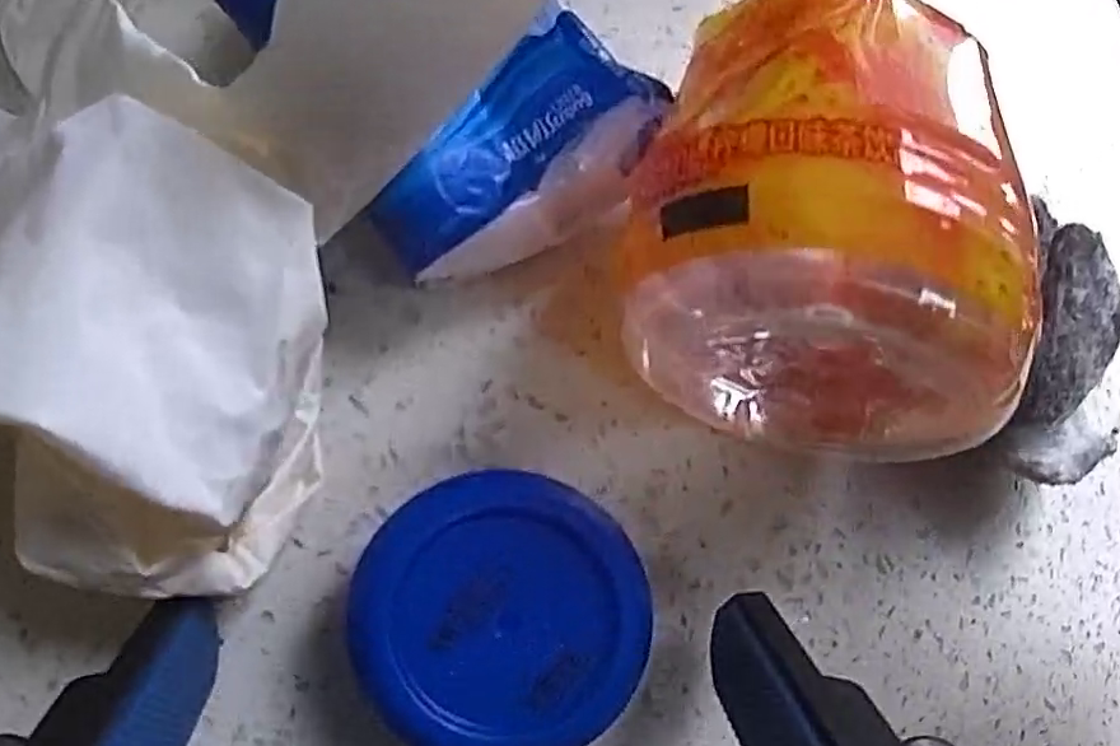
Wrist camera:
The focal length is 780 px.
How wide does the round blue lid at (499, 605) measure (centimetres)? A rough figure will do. 5 centimetres.
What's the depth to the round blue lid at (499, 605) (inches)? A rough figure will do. 4 inches.
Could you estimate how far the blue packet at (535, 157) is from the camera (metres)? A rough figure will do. 0.12 metres.
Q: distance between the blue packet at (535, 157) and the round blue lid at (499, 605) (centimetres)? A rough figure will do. 7 centimetres.
